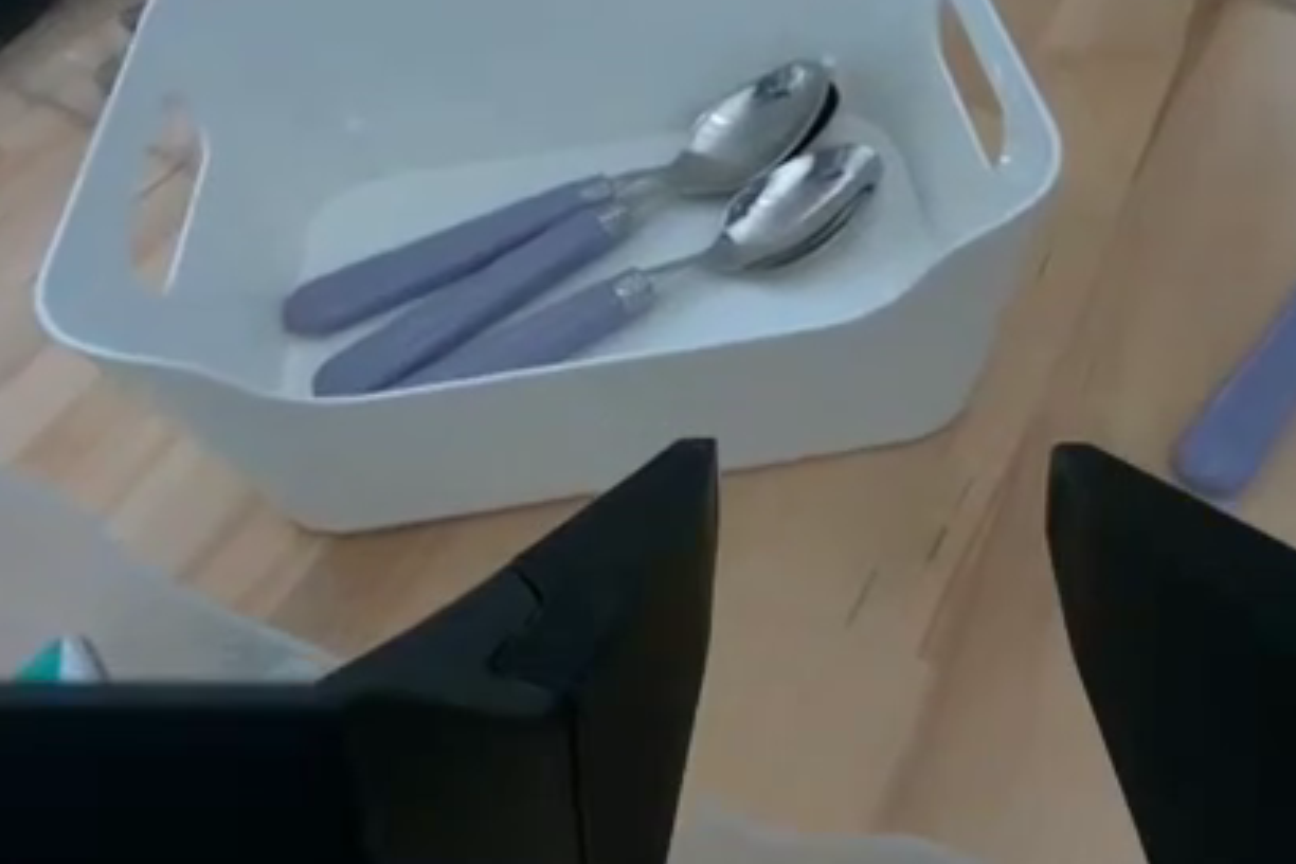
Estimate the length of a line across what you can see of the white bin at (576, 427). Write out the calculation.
Physical span ≈ 19.4 cm
Opposite edges: (42, 265), (1063, 138)
Span in the image = √((1063 − 42)² + (265 − 138)²) = 1029 px
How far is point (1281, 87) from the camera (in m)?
0.338
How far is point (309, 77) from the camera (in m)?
0.286
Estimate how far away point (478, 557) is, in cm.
23.7
